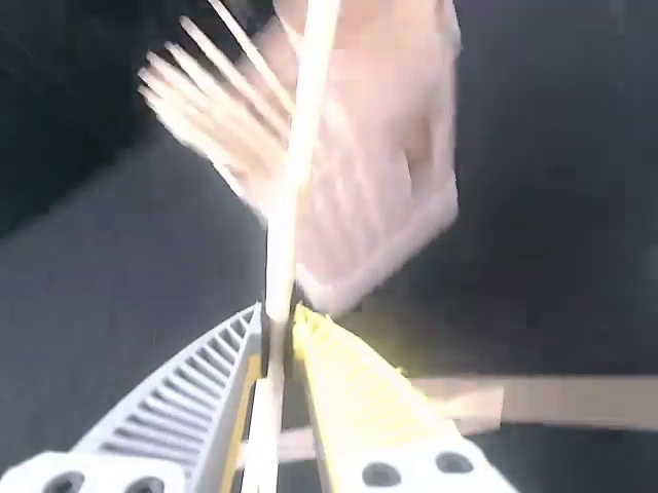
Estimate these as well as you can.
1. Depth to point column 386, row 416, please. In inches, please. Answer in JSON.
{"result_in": 3.4}
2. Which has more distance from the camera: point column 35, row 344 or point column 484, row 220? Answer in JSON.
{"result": "point column 35, row 344"}
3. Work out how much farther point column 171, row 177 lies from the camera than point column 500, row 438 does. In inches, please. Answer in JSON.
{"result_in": 8.3}
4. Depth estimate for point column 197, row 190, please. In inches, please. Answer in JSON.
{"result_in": 19.7}
